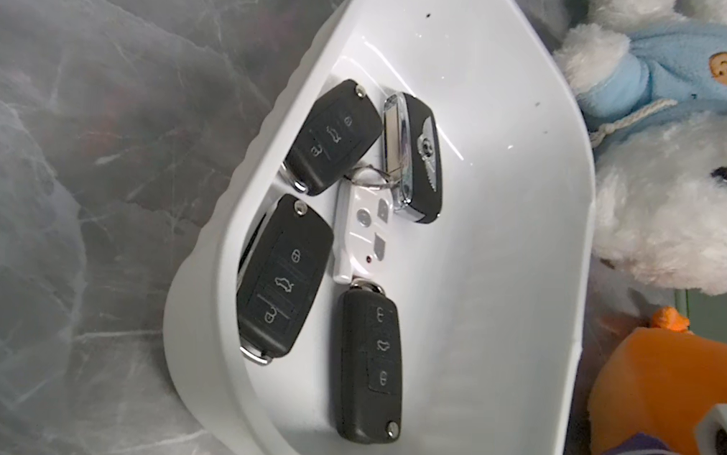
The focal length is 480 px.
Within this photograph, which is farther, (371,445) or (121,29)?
(371,445)

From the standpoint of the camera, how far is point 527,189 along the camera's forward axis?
31.0 cm

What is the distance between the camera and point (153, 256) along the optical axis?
173 mm

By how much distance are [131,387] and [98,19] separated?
0.138m

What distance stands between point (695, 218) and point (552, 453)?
0.865 feet

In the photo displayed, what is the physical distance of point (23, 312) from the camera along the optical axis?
133 mm

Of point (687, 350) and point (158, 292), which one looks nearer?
point (158, 292)

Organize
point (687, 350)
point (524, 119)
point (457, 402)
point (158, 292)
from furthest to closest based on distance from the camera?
point (687, 350), point (524, 119), point (457, 402), point (158, 292)

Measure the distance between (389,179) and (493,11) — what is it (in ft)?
0.298

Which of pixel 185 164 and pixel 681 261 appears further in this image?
pixel 681 261

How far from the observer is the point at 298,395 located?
20.3 centimetres

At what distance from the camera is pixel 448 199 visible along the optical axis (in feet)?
1.036

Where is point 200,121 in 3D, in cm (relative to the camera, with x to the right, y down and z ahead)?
(-7.1, -4.4, 20.7)

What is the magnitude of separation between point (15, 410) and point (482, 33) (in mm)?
272

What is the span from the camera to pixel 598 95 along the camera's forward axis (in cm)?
45.4

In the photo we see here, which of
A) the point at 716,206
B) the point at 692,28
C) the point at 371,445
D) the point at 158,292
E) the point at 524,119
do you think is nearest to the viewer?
the point at 158,292

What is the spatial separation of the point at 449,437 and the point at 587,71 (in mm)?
307

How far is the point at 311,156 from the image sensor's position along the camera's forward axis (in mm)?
221

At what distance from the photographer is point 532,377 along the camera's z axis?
0.234 meters

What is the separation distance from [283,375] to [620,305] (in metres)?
0.358

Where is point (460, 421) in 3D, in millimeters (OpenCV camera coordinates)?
(42, 85, 237)

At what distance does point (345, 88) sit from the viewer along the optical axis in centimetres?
25.0

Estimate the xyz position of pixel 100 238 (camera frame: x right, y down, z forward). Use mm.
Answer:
(-95, 3, 159)
